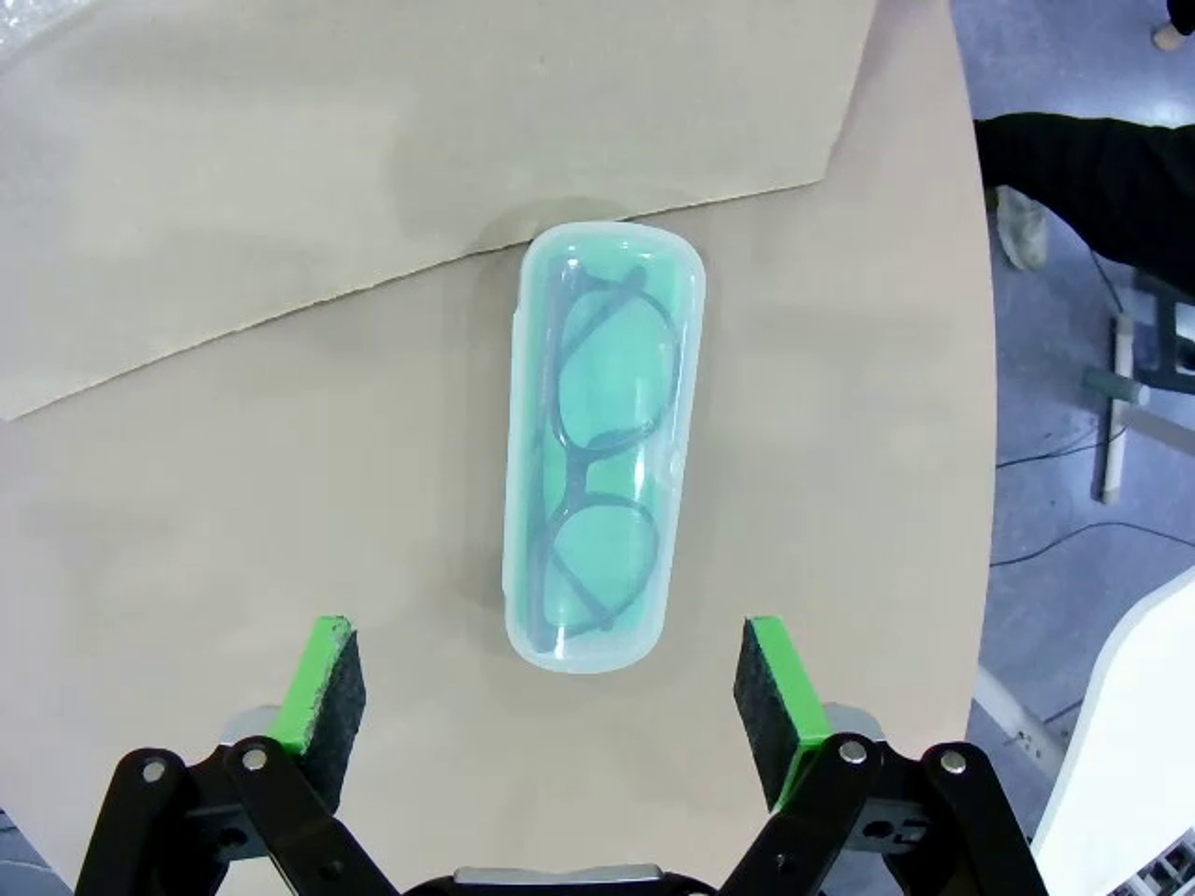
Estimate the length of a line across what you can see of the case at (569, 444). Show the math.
Real size ~ 6.1 cm
Edge pixels: (508, 439), (683, 456)
Size in pixels = sqrt((683 - 508)**2 + (456 - 439)**2) = 176 px
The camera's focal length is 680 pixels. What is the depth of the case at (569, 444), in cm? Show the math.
Depth = focal length * real size / size in pixels = 680 * 6.1 / 176 = 23.6 cm
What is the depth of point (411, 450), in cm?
23.9
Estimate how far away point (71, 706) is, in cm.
25.0
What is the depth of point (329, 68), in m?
0.132
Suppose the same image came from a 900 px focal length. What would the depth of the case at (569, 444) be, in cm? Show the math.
Depth = focal length * real size / size in pixels = 900 * 6.1 / 176 = 31.2 cm
